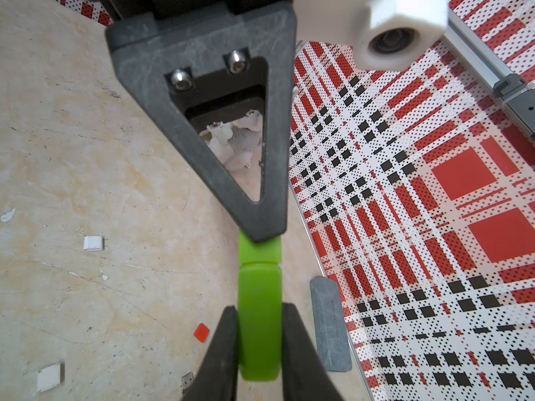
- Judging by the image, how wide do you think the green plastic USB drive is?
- 17 mm
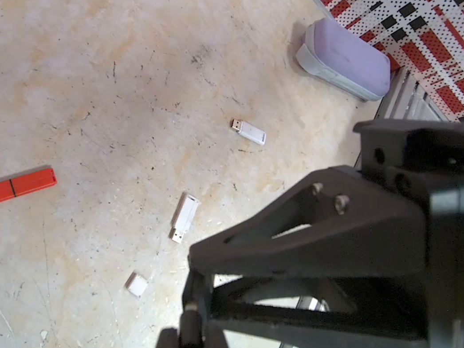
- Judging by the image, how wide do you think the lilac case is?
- 82 mm
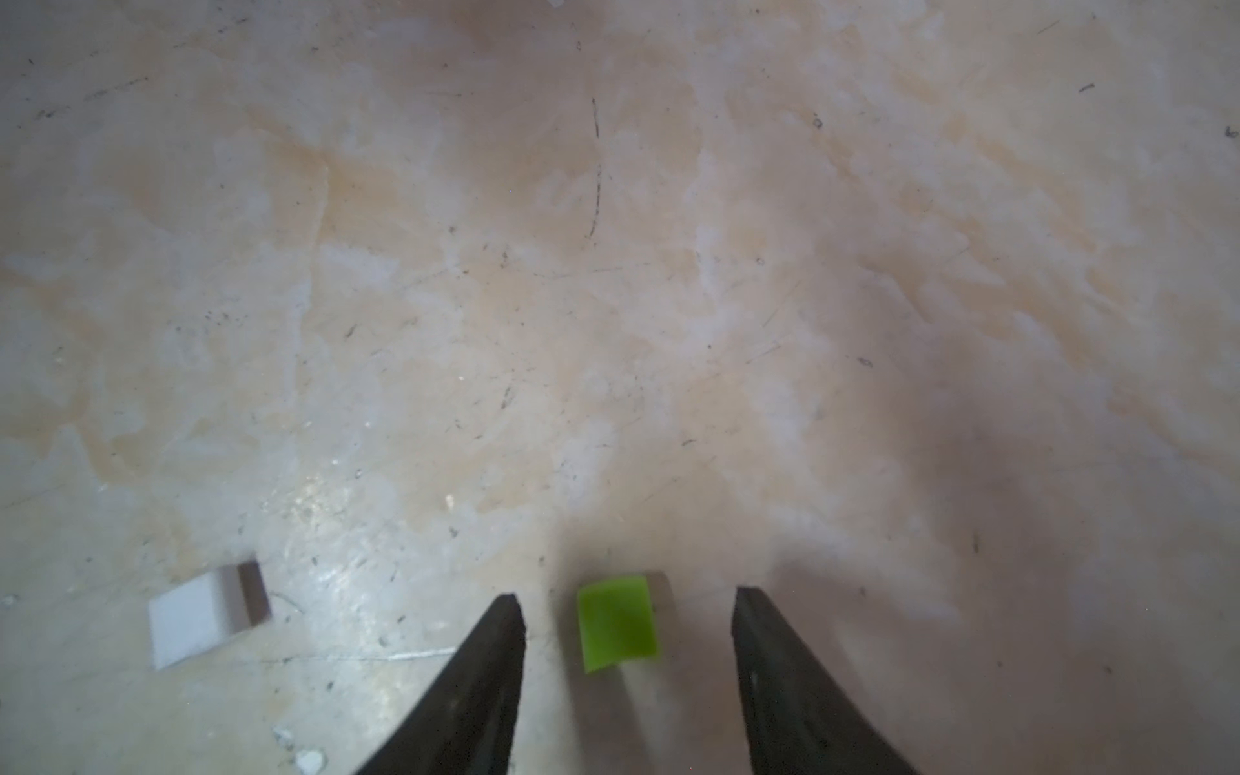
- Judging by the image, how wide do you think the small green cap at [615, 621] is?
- 19 mm
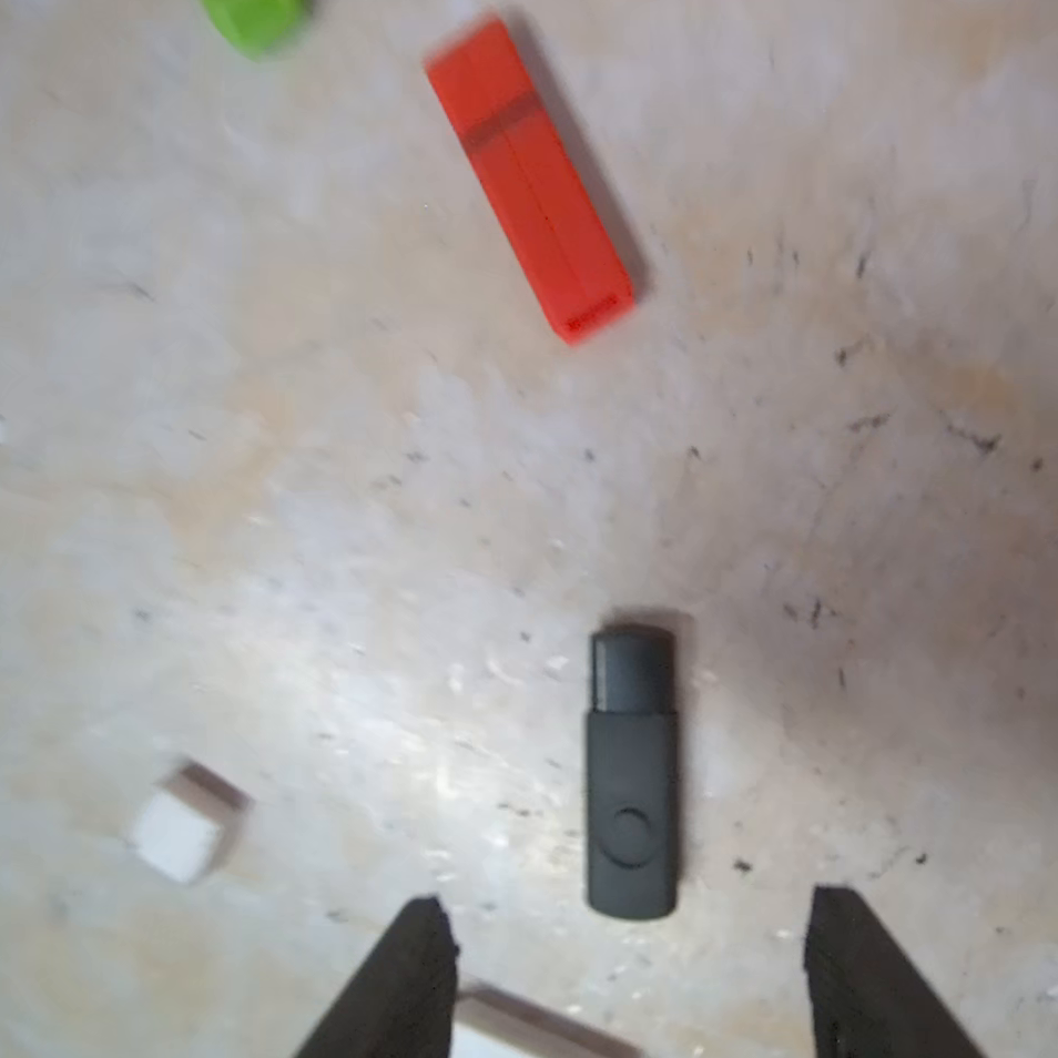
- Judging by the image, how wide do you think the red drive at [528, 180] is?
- 18 mm
